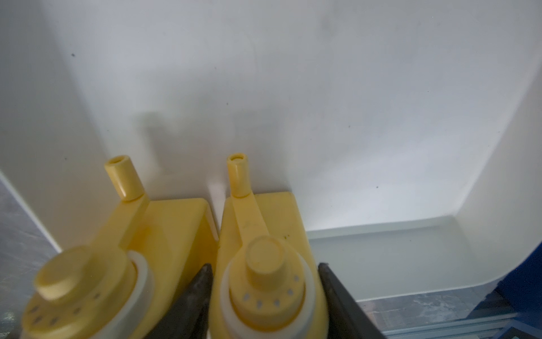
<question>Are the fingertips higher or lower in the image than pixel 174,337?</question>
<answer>higher</answer>
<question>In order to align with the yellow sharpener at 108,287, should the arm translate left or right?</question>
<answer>left</answer>
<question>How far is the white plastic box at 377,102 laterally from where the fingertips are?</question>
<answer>right 2.5 inches</answer>
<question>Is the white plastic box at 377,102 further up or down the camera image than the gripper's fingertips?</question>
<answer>up</answer>
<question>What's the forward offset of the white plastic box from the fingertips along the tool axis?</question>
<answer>2.0 inches</answer>
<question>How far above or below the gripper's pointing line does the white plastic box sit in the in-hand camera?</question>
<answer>up 2.7 inches</answer>
